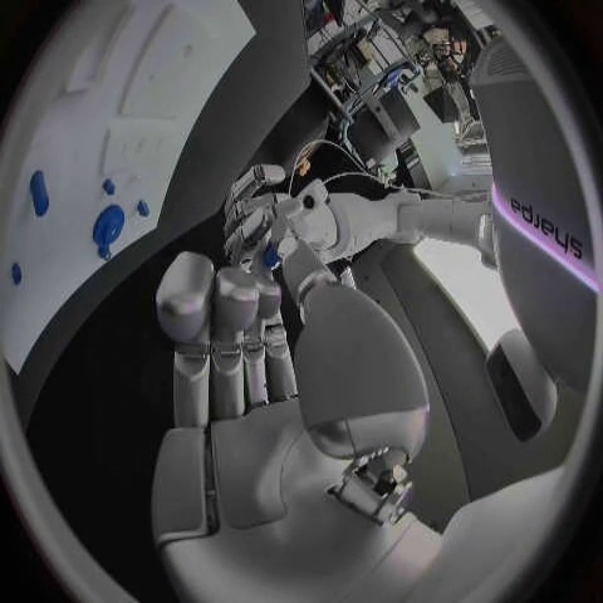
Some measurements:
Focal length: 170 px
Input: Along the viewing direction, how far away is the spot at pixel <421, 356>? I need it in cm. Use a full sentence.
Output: From where the picture was taken, the spot at pixel <421, 356> is about 150 centimetres away.
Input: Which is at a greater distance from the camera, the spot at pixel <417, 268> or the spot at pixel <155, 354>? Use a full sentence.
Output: Seen from the camera, of the spot at pixel <417, 268> and the spot at pixel <155, 354> the further one is the spot at pixel <417, 268>.
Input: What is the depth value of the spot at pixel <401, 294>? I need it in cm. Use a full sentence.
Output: The estimated depth of the spot at pixel <401, 294> from the camera is 204 centimetres.
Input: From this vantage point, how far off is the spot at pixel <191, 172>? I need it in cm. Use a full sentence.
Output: The camera is separated from the spot at pixel <191, 172> by 32 centimetres.
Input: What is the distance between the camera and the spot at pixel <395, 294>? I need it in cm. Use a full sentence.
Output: The distance between the lens and the spot at pixel <395, 294> is 213 centimetres.
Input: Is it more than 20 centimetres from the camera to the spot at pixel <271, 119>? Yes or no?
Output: yes
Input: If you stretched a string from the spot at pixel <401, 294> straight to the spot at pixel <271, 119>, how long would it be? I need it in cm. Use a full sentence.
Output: The estimated distance from the spot at pixel <271, 119> to the spot at pixel <401, 294> is 221 centimetres.
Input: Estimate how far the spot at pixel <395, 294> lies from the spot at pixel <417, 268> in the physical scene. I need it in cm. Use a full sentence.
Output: A string stretched from the spot at pixel <417, 268> to the spot at pixel <395, 294> would measure 45 centimetres.
